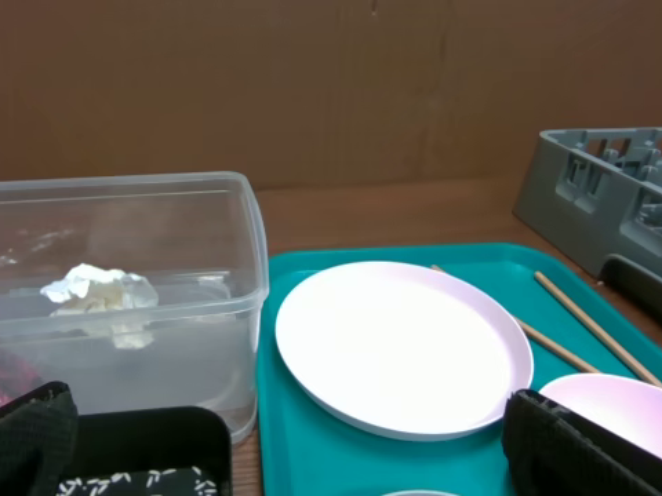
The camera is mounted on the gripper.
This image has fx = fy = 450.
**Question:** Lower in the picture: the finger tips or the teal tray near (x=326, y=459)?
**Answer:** the teal tray near (x=326, y=459)

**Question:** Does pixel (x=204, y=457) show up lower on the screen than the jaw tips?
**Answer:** yes

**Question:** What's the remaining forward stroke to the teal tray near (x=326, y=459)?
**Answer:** 11 cm

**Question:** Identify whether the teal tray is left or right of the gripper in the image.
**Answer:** right

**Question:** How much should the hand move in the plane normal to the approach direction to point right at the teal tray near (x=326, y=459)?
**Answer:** right by 2 cm and down by 16 cm

